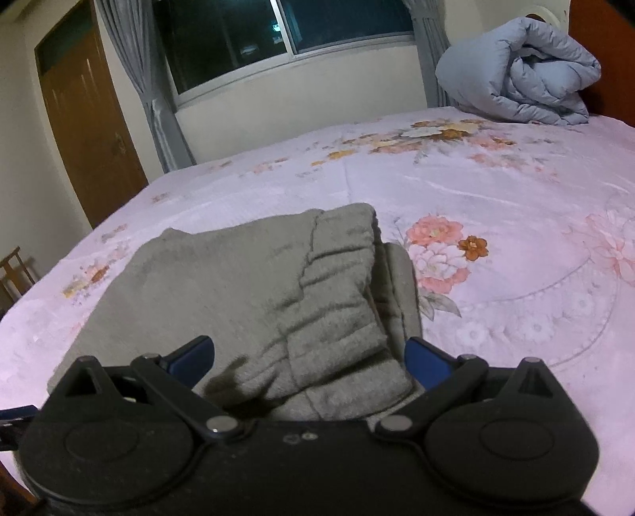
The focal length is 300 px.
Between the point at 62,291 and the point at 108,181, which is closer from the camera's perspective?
the point at 62,291

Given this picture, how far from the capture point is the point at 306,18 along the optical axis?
125.6 centimetres

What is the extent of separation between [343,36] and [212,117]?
925mm

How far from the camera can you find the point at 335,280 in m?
0.165

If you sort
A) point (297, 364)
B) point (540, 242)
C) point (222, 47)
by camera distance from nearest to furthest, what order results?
point (297, 364), point (540, 242), point (222, 47)

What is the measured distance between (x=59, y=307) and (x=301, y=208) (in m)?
0.502

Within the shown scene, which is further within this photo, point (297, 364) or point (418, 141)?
point (418, 141)

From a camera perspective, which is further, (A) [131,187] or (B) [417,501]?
(A) [131,187]

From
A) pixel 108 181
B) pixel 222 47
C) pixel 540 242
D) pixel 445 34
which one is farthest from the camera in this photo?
pixel 108 181

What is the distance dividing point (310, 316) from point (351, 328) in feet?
0.072

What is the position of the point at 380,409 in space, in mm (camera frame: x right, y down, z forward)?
(33, 67, 133)

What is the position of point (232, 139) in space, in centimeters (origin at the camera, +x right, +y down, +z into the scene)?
(-48.9, -81.1, 162.6)

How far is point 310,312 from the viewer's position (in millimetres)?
148

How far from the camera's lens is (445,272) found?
0.722 feet

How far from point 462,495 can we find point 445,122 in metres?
0.918

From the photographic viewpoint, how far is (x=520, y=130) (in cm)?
54.2

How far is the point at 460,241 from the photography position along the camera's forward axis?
0.805ft

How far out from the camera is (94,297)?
39.3cm

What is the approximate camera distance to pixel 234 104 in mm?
1514

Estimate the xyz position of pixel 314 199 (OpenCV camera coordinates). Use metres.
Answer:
(0.002, -0.107, 0.428)

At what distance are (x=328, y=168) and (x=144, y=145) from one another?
1714 millimetres

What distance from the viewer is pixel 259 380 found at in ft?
0.429

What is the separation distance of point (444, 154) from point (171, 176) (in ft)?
4.028
